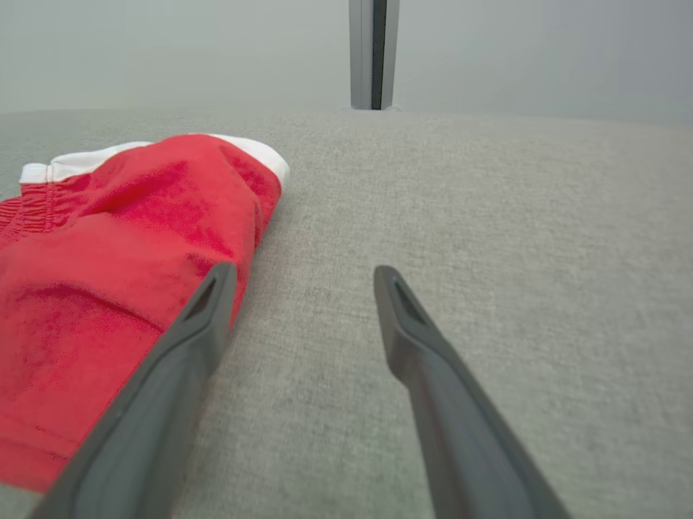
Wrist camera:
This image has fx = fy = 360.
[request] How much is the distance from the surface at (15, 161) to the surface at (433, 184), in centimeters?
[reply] 35.4 cm
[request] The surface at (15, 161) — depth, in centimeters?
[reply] 27.9 cm
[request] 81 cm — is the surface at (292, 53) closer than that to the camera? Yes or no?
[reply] Yes
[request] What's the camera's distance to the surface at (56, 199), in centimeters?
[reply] 16.9 cm
